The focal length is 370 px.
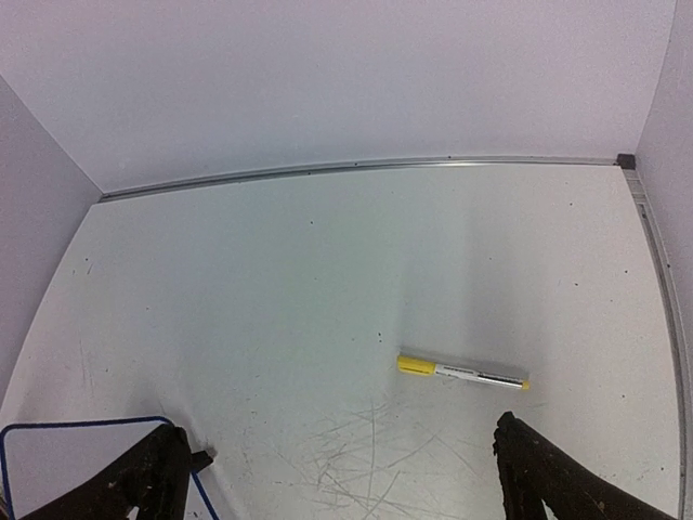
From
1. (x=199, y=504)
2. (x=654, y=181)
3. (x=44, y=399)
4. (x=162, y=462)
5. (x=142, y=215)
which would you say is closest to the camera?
(x=162, y=462)

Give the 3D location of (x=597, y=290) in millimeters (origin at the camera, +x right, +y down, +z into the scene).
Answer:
(298, 35, 359)

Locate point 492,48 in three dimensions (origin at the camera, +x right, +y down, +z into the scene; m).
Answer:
(0.191, -0.264, 0.385)

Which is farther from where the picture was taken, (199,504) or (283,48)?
(283,48)

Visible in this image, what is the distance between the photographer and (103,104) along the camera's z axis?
57.1cm

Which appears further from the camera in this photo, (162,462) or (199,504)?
(199,504)

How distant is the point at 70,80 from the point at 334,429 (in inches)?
29.02

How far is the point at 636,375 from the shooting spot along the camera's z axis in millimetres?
295

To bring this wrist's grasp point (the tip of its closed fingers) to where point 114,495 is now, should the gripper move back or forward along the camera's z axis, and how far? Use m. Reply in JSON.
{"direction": "back", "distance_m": 0.037}

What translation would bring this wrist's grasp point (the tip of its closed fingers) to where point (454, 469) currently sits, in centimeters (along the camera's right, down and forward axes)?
(11.0, 15.1, 21.7)

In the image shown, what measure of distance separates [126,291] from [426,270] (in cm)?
49.3

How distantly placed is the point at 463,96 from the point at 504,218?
6.87 inches

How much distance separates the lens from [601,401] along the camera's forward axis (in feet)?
0.973

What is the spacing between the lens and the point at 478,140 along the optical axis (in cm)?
51.4

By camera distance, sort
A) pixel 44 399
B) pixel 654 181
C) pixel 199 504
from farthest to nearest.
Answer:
pixel 44 399
pixel 654 181
pixel 199 504

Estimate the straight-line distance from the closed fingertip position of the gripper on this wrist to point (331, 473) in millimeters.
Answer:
298

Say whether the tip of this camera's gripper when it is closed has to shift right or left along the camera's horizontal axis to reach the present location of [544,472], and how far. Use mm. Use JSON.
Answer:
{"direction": "right", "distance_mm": 46}

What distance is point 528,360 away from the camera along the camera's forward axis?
0.347 meters

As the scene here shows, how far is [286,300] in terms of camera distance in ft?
1.553

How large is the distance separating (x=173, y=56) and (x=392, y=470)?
24.36 inches

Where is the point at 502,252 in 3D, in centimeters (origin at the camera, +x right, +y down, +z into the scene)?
(19.9, -0.9, 42.3)

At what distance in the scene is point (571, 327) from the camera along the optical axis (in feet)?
1.143

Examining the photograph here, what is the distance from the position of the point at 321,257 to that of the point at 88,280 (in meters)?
0.497

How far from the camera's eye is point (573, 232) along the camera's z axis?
406mm

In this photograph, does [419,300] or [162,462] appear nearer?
[162,462]

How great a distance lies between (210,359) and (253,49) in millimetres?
423

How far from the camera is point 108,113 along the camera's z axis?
591 millimetres
